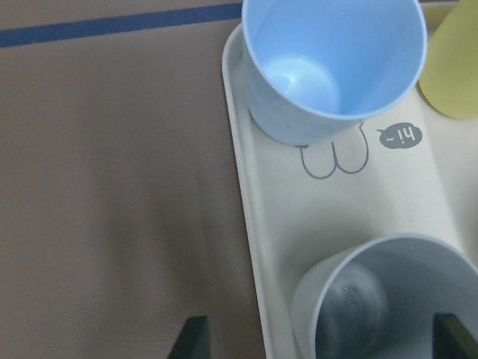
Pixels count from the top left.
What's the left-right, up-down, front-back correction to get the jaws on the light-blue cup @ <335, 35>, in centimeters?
right by 1.2, up by 12.4 and forward by 7.4

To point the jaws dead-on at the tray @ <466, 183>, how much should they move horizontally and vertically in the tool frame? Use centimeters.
right by 9.9 and up by 4.2

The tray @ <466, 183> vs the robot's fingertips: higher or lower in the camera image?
higher

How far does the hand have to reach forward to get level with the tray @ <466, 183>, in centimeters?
10.8

